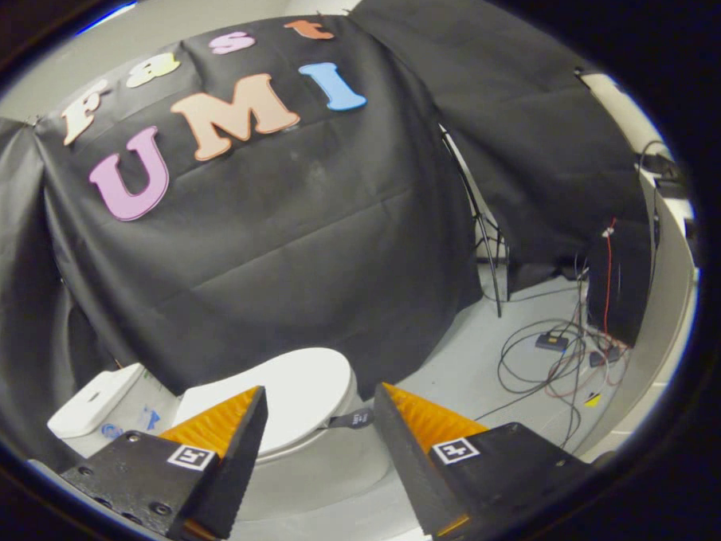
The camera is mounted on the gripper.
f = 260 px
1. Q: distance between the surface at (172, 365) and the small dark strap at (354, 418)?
Roughly 0.652 metres in a straight line.
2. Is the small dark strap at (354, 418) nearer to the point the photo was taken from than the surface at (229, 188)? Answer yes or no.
Yes
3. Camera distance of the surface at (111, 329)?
It's about 0.463 metres away.
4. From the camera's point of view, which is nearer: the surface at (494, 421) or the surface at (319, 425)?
The surface at (319, 425), by the look of it.
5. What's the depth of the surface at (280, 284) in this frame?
0.661 metres, roughly.
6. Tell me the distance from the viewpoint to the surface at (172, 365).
Close to 0.566 metres.
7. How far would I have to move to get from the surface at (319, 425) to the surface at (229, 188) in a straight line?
I get 0.671 metres.
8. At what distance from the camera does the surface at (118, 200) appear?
It's about 0.492 metres away.
